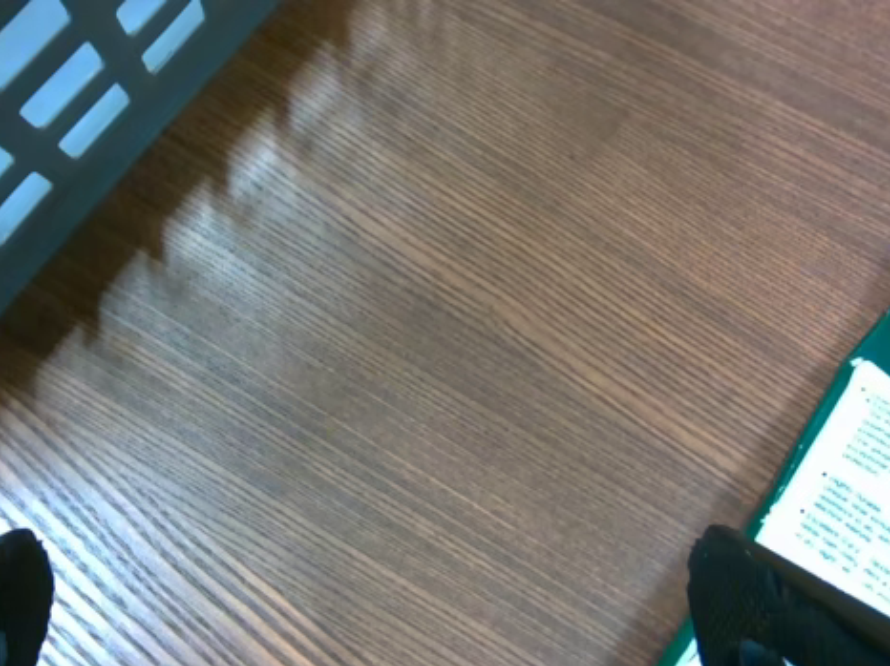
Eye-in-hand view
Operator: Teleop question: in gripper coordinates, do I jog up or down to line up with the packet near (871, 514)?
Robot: down
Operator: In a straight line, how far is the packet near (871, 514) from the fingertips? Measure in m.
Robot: ~0.198 metres
